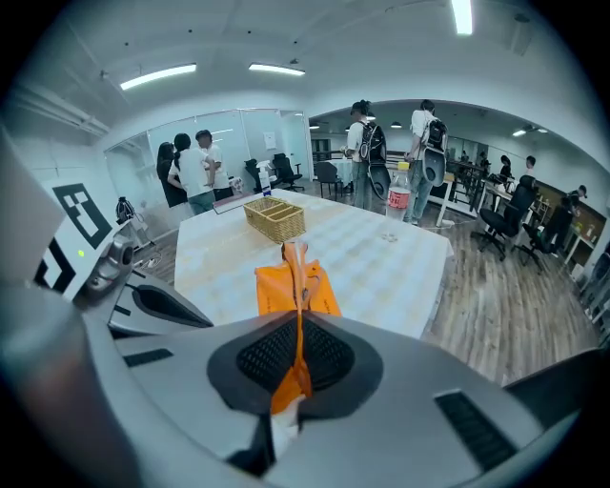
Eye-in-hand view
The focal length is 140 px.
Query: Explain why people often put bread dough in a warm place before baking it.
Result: Warmth helps the yeast work faster, so the dough rises well.
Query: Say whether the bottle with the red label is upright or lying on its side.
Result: Upright
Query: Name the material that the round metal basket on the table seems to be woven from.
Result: It's rectangular and looks like wicker, not metal.
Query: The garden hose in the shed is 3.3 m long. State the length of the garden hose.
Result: The garden hose is 3.3 m long.
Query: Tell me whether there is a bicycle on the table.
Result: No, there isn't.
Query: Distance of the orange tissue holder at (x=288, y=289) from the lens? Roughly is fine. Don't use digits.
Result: Thirteen centimetres.
